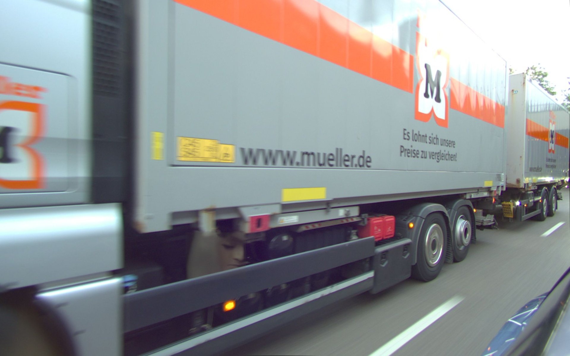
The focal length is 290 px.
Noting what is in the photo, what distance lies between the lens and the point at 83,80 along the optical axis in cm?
150

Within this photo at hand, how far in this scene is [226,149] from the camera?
185 centimetres

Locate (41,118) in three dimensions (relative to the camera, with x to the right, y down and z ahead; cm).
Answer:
(-108, -24, 132)

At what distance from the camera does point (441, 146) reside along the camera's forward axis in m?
4.18

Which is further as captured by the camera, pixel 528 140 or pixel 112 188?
pixel 528 140

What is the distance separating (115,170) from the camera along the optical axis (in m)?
1.57

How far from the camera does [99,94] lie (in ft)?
5.20

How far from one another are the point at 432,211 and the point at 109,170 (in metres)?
3.98

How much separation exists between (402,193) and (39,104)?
3.46m

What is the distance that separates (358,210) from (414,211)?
2.54 ft

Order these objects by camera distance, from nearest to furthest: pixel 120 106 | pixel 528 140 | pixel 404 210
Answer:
pixel 120 106, pixel 404 210, pixel 528 140

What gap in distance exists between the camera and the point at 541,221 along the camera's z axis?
9.10m

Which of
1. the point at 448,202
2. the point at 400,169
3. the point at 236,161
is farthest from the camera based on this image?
the point at 448,202

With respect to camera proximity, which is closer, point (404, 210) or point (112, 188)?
point (112, 188)

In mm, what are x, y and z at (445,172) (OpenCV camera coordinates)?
(2344, -32, 4215)

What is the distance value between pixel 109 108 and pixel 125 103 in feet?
0.28

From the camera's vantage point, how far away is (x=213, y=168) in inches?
73.5

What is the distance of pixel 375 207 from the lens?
464 cm

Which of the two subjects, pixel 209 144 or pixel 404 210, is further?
pixel 404 210

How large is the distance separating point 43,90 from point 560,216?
14.0m

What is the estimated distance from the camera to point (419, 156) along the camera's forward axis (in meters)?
3.75

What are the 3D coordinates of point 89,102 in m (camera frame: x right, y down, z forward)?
(-0.99, -0.36, 1.52)

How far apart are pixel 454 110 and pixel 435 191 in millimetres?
1232
